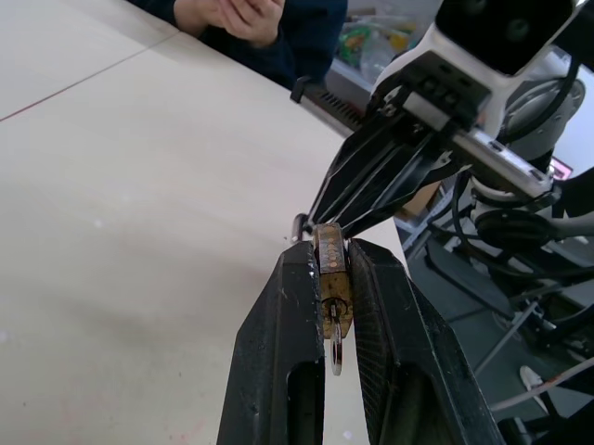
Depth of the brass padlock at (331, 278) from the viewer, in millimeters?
Somewhere near 93 millimeters.
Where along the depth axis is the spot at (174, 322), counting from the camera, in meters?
Estimated at 0.207 meters.
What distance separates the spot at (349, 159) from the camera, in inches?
Somewhere near 5.0 inches.
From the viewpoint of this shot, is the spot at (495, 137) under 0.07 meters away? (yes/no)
No.
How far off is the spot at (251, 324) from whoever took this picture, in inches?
Depth: 2.7 inches.
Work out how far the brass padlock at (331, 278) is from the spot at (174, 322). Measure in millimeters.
I get 145 millimeters.
